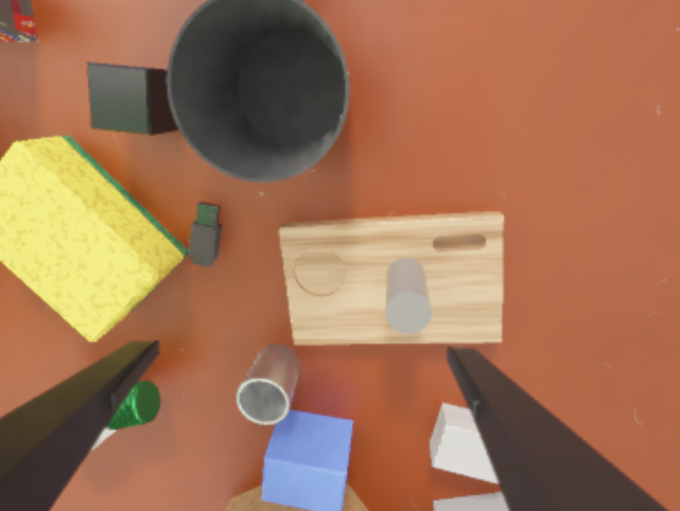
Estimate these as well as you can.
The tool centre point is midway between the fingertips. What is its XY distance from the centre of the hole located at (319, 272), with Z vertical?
2.8 cm
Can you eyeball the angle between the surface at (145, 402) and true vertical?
1 degree
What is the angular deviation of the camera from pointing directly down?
22 degrees
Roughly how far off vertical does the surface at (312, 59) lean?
90 degrees
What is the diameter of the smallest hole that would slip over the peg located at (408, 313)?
2.1 cm
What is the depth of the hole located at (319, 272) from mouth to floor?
0.3 cm
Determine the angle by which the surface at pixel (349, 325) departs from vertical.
90 degrees
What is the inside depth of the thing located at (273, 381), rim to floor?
3.4 cm
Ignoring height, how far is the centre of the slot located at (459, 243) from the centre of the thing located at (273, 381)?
13.8 cm
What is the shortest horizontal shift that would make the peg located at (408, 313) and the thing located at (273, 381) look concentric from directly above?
10.4 cm
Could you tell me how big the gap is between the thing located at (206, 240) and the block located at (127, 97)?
4.1 cm
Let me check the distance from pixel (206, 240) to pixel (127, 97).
8.6 cm
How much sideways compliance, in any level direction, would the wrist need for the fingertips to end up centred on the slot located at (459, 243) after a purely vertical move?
6.2 cm
